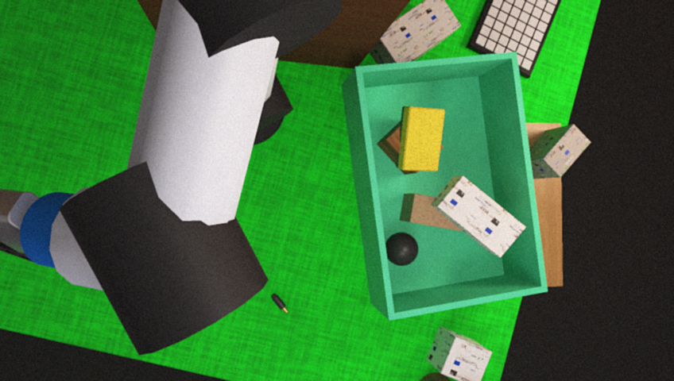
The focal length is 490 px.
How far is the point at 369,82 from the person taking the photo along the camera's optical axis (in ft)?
2.638

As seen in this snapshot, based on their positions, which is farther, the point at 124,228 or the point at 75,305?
the point at 75,305

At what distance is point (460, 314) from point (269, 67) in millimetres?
681

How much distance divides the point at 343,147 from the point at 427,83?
0.188 m

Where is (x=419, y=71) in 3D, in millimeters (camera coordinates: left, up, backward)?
(-129, 188, -770)

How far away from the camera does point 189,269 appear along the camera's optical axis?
1.001 feet

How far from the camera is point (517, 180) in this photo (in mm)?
799

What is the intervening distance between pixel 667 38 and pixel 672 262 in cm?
93.1

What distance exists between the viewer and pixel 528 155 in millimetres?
769

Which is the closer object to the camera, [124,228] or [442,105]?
[124,228]

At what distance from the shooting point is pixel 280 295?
2.698 ft

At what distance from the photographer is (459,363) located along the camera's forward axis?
79.8 centimetres

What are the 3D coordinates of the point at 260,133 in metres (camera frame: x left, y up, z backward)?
(0.123, 0.091, -0.785)

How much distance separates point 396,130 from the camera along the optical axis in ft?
2.577

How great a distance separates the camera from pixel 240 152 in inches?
12.72

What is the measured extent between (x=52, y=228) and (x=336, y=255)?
1.784 ft

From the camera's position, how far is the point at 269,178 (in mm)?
822

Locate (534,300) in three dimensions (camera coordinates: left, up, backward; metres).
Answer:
(-0.776, -0.432, -1.925)

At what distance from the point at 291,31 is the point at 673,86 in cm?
226.1

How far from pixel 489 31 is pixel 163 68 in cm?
71.8
